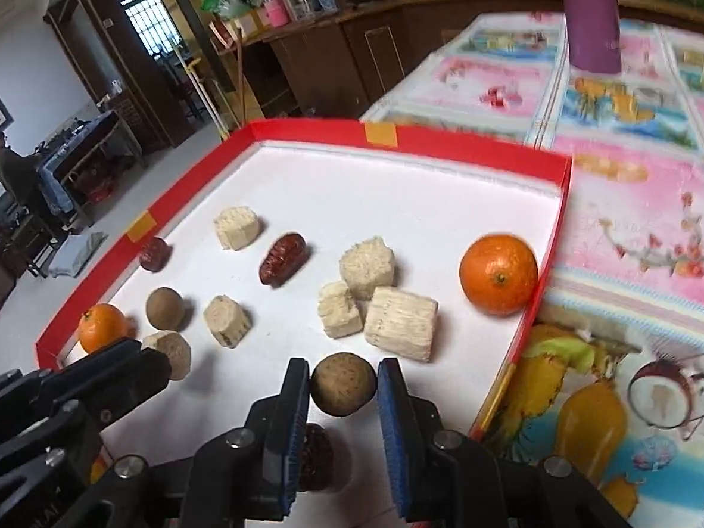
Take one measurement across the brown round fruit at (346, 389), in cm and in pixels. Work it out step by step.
Actual span: about 2.0 cm
Edges: (325, 357), (359, 408)
Apparent span = sqrt((359 - 325)^2 + (408 - 357)^2) = 61 px
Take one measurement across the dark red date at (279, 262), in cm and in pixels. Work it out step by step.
Actual span: about 3.0 cm
Edges: (261, 281), (303, 238)
Apparent span = sqrt((303 - 261)^2 + (281 - 238)^2) = 60 px
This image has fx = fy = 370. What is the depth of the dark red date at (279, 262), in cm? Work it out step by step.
Distance = focal length * actual span / apparent span = 370 * 3.0 / 60 = 18.5 cm
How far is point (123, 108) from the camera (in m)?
3.00
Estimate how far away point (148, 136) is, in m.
3.18
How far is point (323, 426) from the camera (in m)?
0.13
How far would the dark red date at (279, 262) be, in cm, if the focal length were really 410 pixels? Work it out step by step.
Distance = focal length * actual span / apparent span = 410 * 3.0 / 60 = 20.5 cm
